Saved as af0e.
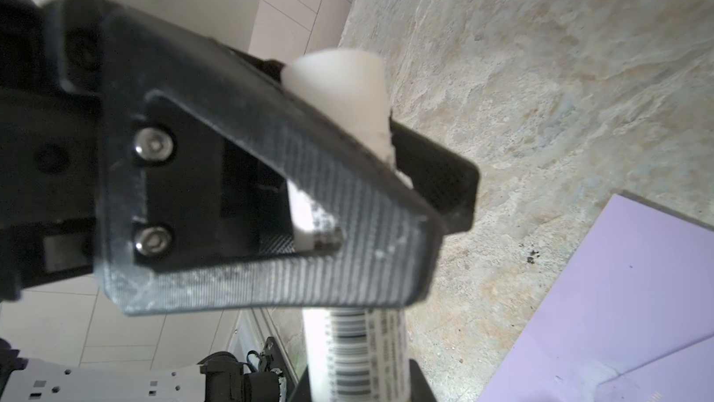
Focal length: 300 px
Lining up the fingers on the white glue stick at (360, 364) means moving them 2 mm to the right and 32 mm up.
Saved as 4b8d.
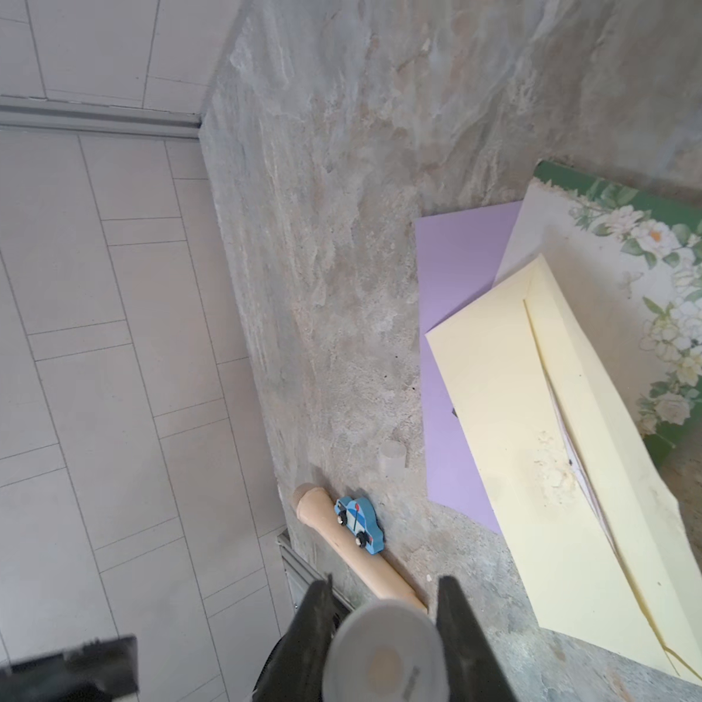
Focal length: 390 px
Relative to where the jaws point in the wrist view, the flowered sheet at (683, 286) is 45 mm up.
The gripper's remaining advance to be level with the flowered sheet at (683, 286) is 102 mm.
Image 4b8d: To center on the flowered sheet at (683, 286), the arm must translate right.
